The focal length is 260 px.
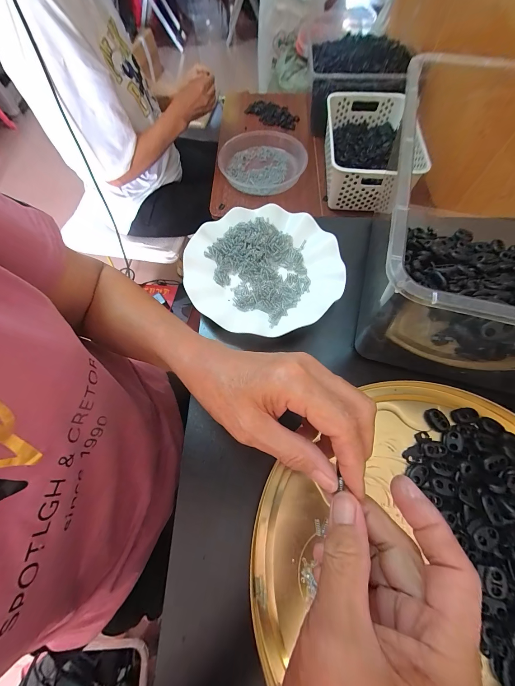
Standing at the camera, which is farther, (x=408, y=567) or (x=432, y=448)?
(x=432, y=448)

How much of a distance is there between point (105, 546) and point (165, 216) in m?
0.867

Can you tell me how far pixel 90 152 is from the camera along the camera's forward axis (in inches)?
25.09

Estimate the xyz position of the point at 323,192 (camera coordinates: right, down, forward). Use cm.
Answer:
(17.8, -40.8, 70.9)

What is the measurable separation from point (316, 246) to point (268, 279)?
3.11 inches

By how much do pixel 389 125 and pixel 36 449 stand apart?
0.995m

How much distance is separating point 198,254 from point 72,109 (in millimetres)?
562

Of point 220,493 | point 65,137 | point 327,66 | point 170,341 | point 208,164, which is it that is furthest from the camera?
point 208,164

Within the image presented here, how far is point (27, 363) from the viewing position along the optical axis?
16.5 cm

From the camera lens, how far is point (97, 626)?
0.304 metres

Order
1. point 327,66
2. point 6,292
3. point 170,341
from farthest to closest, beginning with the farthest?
1. point 327,66
2. point 170,341
3. point 6,292

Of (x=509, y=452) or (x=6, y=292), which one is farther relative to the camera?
(x=509, y=452)

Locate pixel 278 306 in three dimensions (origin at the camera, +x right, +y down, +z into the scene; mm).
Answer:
(24, -41, 300)

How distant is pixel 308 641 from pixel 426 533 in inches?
2.96

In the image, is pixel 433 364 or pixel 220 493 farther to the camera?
pixel 220 493

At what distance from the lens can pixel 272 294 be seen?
0.307 metres

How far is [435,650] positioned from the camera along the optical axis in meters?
0.105

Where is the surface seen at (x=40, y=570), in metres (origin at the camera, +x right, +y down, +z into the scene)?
(-0.140, 0.147, 0.169)

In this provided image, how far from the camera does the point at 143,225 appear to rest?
826 millimetres

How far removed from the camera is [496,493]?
0.683 feet

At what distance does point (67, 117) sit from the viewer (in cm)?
57.3

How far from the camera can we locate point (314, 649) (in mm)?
109

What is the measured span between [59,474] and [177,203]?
88.1 cm
